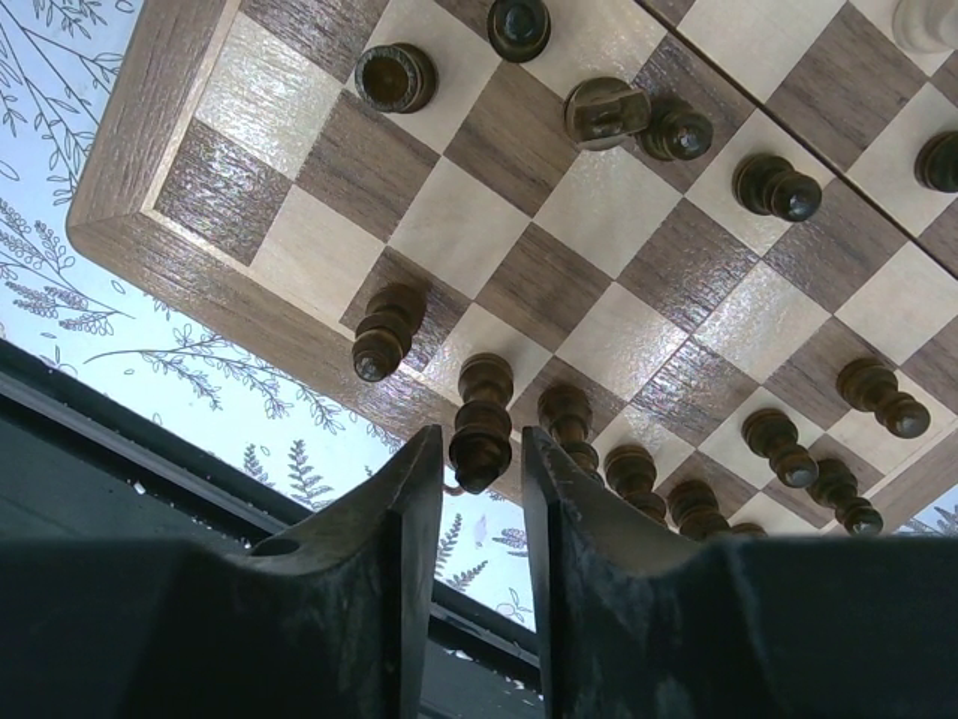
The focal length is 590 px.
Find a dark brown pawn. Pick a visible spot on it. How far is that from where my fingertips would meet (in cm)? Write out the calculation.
Where the fingertips would meet: at (478, 442), depth: about 14.9 cm
Dark brown pawn: at (391, 322), depth: about 15.6 cm
Forward = object depth - fingertip depth = 15.6 - 14.9 = 0.7 cm
Right of the fingertips: about -2.3 cm
Down from the fingertips: about -3.1 cm
Distance = sqrt(forward^2 + right^2 + down^2) = sqrt(0.7^2 + (-2.3)^2 + (-3.1)^2) = 3.9 cm
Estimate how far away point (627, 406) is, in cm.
19.3
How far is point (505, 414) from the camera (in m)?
0.161
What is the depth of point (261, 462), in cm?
23.6
